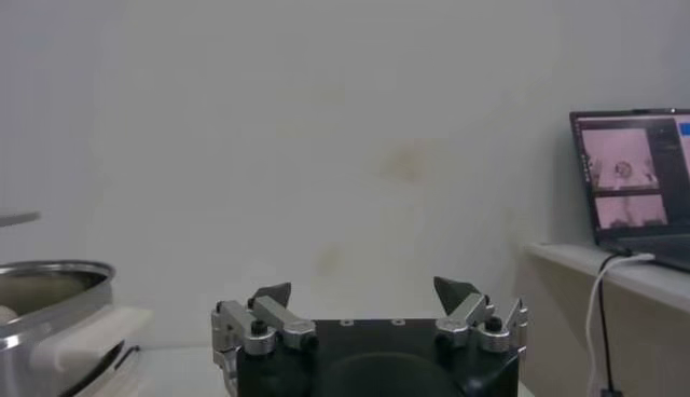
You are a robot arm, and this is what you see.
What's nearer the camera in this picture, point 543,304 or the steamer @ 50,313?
Going with the steamer @ 50,313.

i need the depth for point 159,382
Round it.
Its depth is about 54 centimeters.

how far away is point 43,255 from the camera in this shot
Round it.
Around 62 centimeters.

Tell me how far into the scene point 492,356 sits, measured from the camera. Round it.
About 14 centimeters from the camera.

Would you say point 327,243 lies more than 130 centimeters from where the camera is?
no

